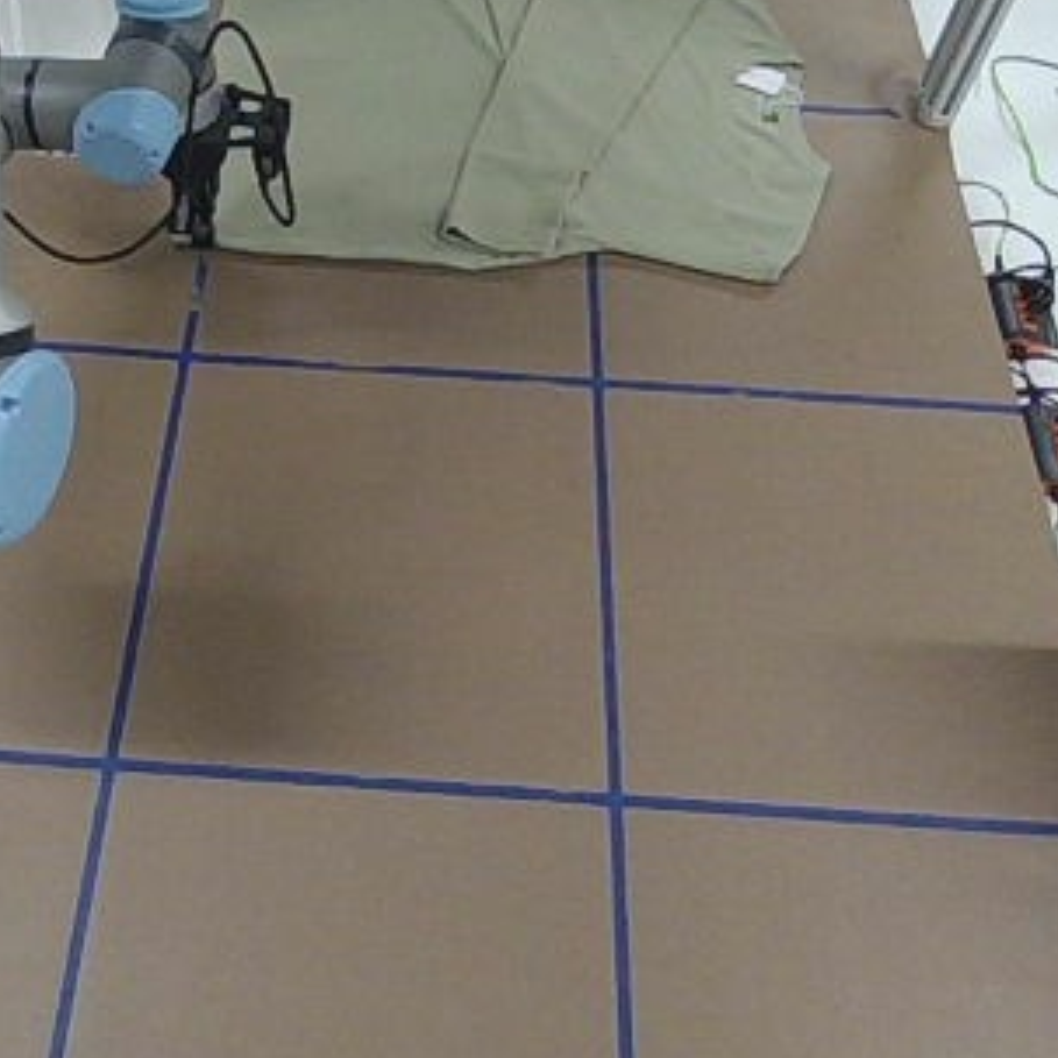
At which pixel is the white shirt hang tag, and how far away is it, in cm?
(759, 78), 147.3 cm
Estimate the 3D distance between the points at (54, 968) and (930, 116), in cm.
121.5
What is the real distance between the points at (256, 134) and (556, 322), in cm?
35.1
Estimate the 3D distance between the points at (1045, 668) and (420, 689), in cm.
51.9
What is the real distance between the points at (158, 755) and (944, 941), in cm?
60.6
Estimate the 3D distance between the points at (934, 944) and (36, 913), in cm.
66.1
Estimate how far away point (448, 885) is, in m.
0.97
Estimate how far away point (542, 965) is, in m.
0.94
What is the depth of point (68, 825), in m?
0.99
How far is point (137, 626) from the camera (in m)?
1.09
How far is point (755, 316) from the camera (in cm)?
129.0
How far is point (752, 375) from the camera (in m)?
1.24
